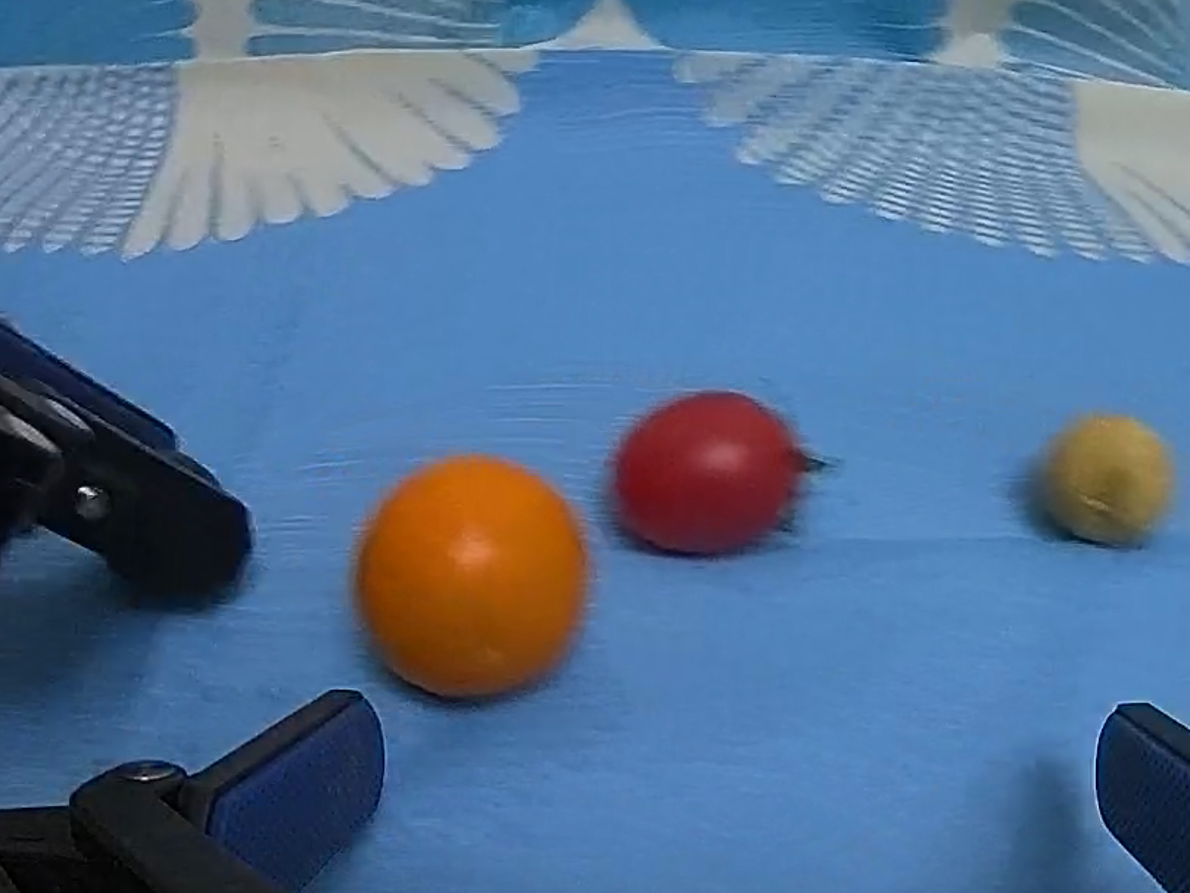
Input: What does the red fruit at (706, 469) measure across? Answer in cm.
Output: Around 3.5cm, I'd say.
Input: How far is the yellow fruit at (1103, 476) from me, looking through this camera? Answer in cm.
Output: Estimated at 20.6cm.
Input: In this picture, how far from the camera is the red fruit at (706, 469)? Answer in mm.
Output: Somewhere near 193mm.
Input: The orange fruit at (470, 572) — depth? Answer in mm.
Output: That's 158mm.
